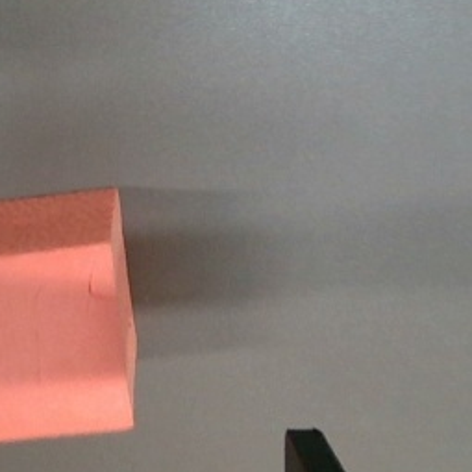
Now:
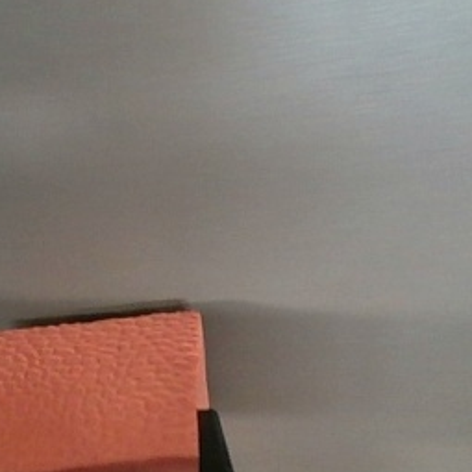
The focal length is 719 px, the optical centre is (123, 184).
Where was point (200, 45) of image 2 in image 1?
out of view
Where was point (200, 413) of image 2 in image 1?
on the gripper
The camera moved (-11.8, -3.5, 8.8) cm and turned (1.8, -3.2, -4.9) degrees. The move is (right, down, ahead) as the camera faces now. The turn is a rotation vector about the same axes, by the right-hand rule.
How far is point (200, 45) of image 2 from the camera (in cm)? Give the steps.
In image 1: out of view, so can't triangulate
Depth ≈ 17.6 cm
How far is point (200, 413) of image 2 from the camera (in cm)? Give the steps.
In image 1: it moves with the camera, so can't triangulate
Depth ≈ 15.4 cm
